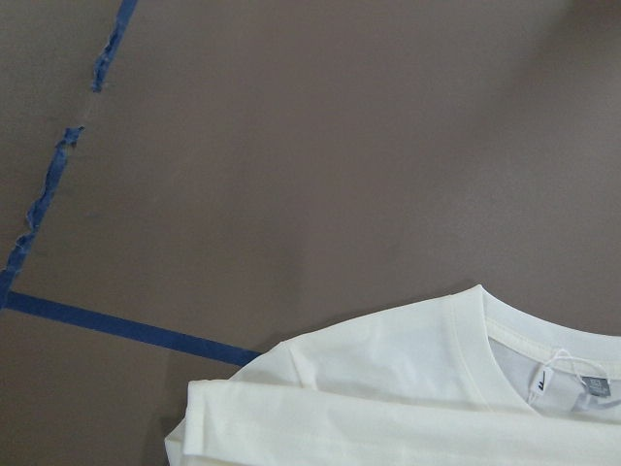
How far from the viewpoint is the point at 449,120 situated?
13.03 inches

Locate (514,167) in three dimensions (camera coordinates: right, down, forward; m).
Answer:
(0.148, -0.049, 0.327)

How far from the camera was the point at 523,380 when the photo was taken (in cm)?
28.2

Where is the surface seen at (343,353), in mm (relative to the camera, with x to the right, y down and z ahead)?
(20, 71, 271)

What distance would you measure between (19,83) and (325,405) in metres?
0.29

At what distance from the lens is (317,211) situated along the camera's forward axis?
0.30m

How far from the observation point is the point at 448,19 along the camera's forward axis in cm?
35.6

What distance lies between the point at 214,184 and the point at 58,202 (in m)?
0.10

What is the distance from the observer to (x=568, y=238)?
31.7 centimetres

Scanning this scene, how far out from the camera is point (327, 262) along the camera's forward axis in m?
0.29

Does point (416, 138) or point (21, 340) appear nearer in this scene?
point (21, 340)

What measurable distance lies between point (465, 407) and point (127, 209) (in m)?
0.24

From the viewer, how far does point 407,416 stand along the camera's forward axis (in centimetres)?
26.1

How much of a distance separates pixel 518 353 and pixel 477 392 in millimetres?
38

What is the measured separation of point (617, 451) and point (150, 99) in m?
0.37

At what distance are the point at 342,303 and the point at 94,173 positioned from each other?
178mm

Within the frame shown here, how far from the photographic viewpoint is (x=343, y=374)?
0.27 metres

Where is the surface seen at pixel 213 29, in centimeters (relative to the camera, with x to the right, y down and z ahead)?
(-7.0, -14.9, 32.7)

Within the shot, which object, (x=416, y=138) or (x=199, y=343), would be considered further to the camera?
(x=416, y=138)

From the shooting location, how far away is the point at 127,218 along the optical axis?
0.28 m

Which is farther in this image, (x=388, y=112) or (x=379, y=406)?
(x=388, y=112)

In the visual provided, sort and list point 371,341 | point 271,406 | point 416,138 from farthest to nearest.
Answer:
point 416,138
point 371,341
point 271,406

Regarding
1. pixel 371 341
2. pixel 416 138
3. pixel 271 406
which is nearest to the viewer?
pixel 271 406
